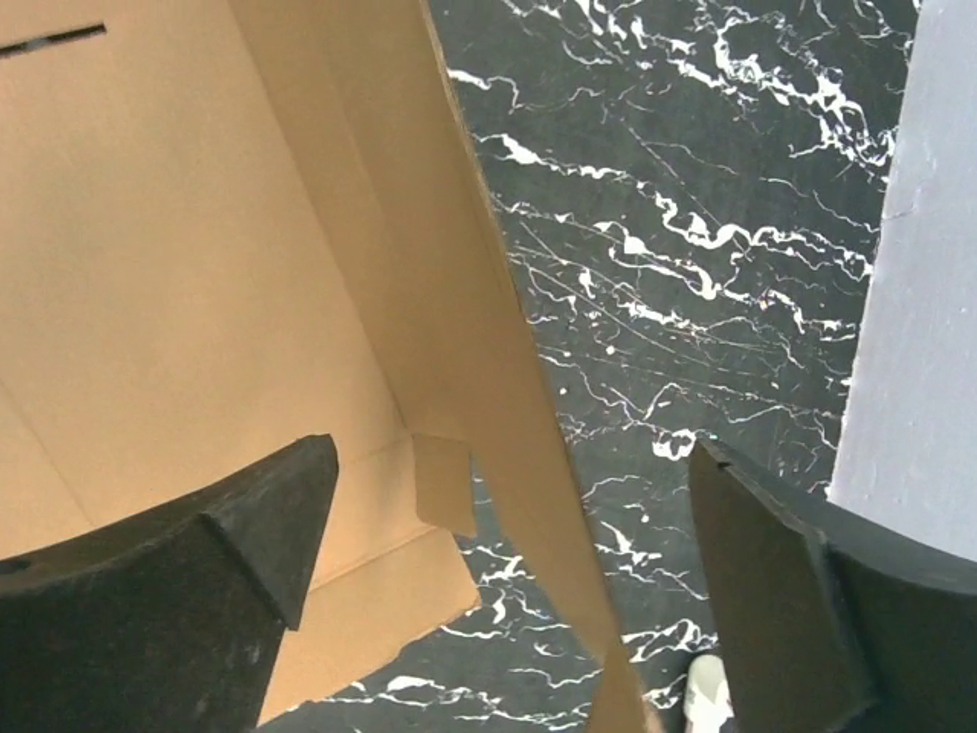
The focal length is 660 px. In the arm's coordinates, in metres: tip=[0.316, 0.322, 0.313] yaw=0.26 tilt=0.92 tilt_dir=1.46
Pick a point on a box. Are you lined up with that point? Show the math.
Box: pixel (202, 274)
Going straight down, the gripper lands at: (324, 388)
Gap right in the image ≈ -0.066 m
Gap up in the image ≈ 0.066 m
Image right, in the arm's axes = (cos(yaw), sin(yaw)) = (cos(0.26), sin(0.26)) = (0.966, 0.257)
Image up, in the arm's axes = (-sin(yaw), cos(yaw)) = (-0.257, 0.966)
Move = gap right * image right + gap up * image up = -0.066 * (0.966, 0.257) + 0.066 * (-0.257, 0.966) = (-0.081, 0.047) m
Target = tip + move = (0.316, 0.322) + (-0.081, 0.047) = (0.235, 0.369) m
Length of the move = sqrt((-0.081)^2 + 0.047^2) = 0.094 m
Lined up (within 0.02 m)? 0.094 >= 0.02, so no
